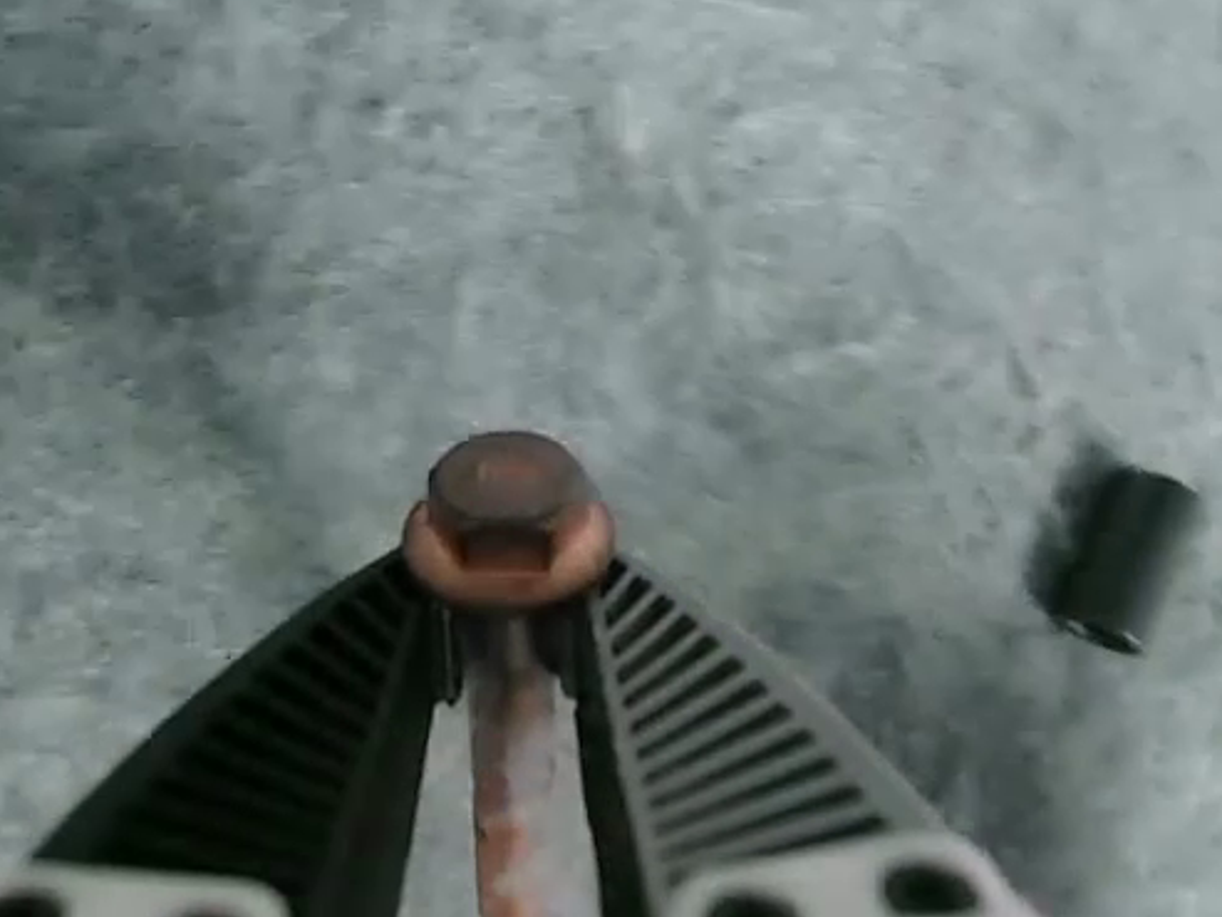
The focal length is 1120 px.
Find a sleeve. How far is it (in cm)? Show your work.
Location: (1116, 558)
Opposite edges: (1087, 641), (1154, 473)
Size in pixels = √((1154 − 1087)² + (641 − 473)²) = 181 px
Actual size ≈ 3.6 cm
Distance = focal length × actual size / size in pixels = 1120 × 3.6 / 181 = 22.3 cm
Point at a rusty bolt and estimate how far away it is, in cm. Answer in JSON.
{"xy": [504, 521], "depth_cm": 11.2}
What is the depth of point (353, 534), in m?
0.182
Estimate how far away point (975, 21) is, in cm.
23.5
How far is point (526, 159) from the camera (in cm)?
19.8
